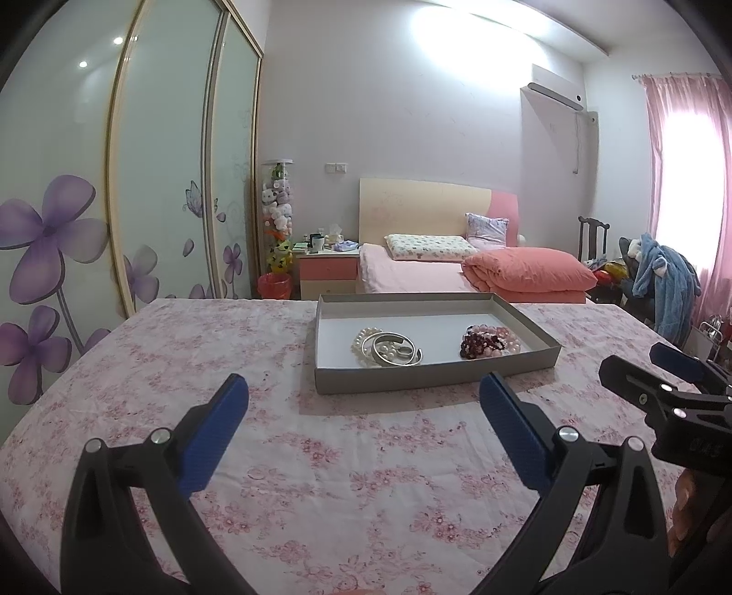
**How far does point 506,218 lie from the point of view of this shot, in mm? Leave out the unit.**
2277

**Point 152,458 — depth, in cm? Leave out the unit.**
5.0

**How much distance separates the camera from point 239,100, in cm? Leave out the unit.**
150.4

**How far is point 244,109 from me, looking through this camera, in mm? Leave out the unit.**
1620

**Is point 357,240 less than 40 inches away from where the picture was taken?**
No

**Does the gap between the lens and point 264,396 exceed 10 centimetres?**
Yes

